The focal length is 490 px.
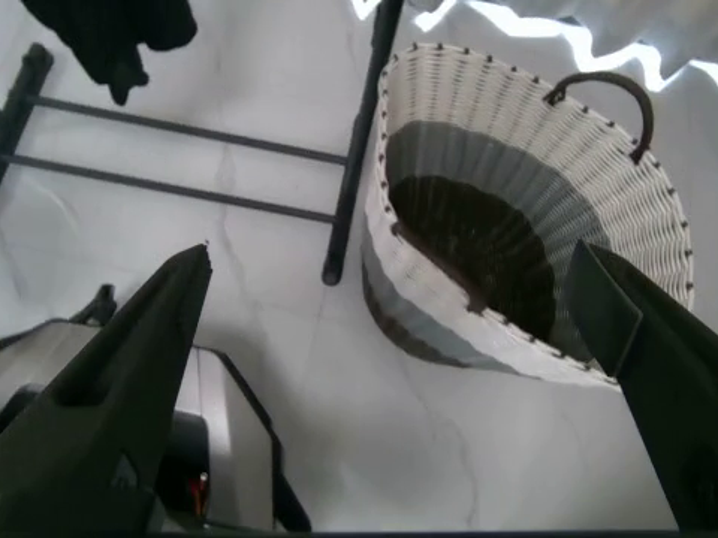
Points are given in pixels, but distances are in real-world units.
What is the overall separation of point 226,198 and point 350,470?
1.940ft

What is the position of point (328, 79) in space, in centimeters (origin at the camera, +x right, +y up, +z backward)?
(-7.2, 43.9, -112.5)

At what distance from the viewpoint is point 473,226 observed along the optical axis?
3.119ft

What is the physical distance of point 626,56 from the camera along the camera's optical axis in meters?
1.23

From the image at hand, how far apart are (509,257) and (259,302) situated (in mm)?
494

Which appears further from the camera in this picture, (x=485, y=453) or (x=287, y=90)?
(x=287, y=90)

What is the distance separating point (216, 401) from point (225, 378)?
0.03m

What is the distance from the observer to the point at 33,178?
966 millimetres

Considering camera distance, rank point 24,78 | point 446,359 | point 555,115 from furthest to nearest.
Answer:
point 24,78 → point 446,359 → point 555,115

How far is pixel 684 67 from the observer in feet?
4.13

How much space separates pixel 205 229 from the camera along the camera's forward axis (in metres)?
0.98

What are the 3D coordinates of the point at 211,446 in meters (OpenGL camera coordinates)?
(-0.197, -0.237, -0.644)

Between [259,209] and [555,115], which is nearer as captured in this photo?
[555,115]

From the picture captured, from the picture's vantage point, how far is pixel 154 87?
3.480 ft

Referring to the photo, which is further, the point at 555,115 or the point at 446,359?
the point at 446,359

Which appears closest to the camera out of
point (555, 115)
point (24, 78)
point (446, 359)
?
point (555, 115)

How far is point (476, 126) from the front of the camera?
29.72 inches

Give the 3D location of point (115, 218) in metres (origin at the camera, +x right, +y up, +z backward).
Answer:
(-0.488, 0.101, -0.965)

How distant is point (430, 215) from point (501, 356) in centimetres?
38.9

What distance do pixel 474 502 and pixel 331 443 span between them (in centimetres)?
29.2

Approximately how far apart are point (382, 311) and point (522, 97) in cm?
40.0

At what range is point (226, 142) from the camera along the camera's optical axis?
1046 mm

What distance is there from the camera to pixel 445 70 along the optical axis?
0.68m
